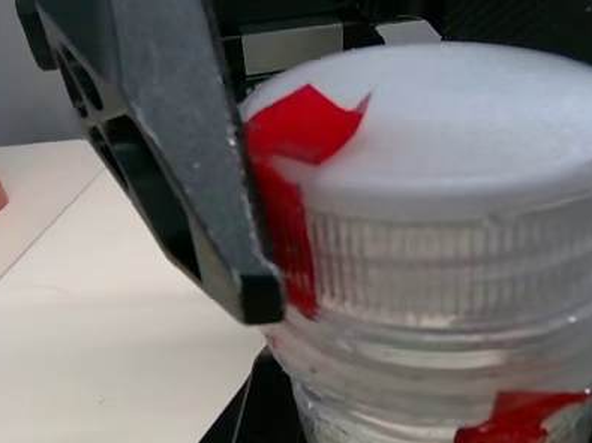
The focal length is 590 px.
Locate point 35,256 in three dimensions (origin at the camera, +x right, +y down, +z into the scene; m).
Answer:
(-0.195, 0.027, 0.465)

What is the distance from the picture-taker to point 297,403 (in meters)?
0.06

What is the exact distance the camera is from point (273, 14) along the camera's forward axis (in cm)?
10.2

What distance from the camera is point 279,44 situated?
10.6 centimetres

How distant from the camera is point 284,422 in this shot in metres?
0.06

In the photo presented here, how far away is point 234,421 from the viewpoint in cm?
6.5

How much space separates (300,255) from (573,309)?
24 mm

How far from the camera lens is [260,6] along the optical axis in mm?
101

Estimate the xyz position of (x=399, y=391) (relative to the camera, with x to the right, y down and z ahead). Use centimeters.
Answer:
(0.9, 1.5, 5.1)

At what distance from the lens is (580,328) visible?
0.159 ft

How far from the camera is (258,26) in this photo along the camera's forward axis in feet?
0.34

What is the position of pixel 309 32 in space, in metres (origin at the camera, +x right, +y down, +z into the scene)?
(0.003, -0.033, 0.105)

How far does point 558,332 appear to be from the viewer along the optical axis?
0.05 metres

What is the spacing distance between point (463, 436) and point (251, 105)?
0.04 metres

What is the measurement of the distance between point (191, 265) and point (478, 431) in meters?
0.03
